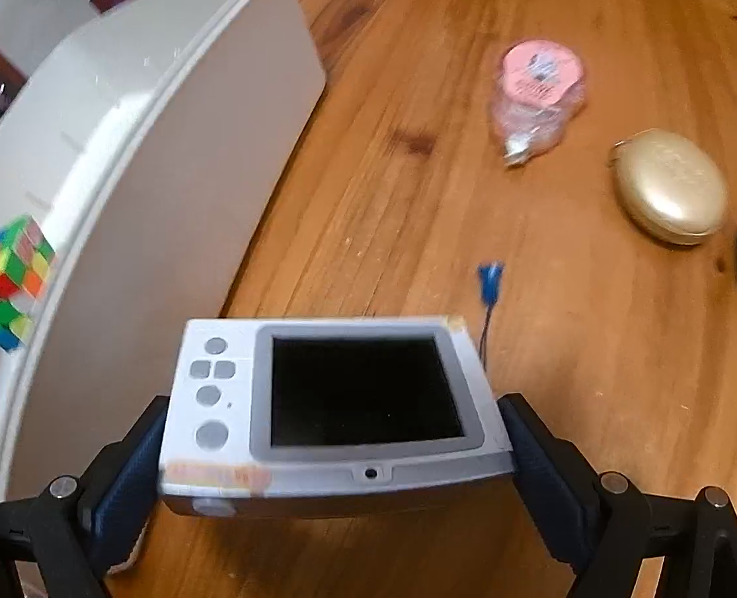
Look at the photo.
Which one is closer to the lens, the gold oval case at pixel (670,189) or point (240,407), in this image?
point (240,407)
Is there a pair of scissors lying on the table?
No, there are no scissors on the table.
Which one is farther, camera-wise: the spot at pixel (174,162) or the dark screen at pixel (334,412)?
the spot at pixel (174,162)
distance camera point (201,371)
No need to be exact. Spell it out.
ten centimetres
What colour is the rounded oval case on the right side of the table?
Gold
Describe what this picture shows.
A gripper holds a white and grey device with a dark screen over a wooden table, with a gold oval case, a pink-topped item and a white container holding a colourful puzzle cube nearby.
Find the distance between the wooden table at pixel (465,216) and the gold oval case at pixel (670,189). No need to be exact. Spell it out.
nine centimetres
